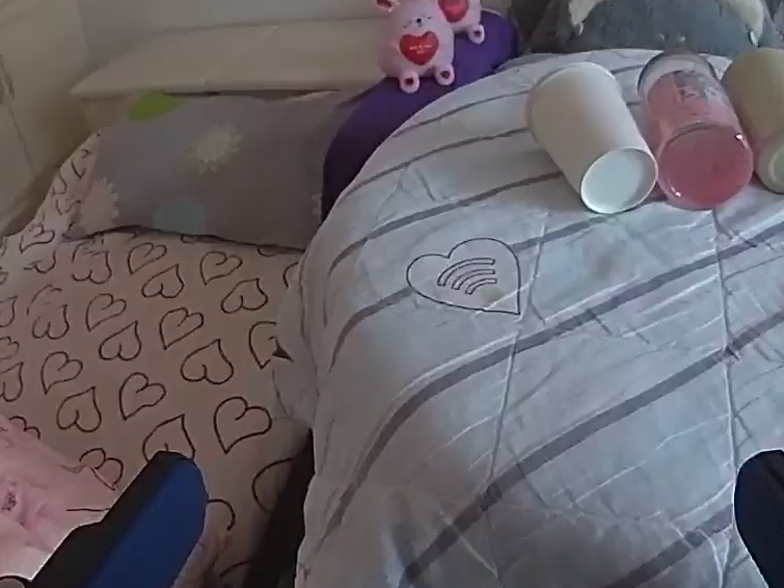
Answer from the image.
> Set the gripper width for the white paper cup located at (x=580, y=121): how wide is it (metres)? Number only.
0.060
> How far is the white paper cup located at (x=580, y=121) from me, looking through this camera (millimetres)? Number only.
397
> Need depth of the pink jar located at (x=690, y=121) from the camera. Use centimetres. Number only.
38.3
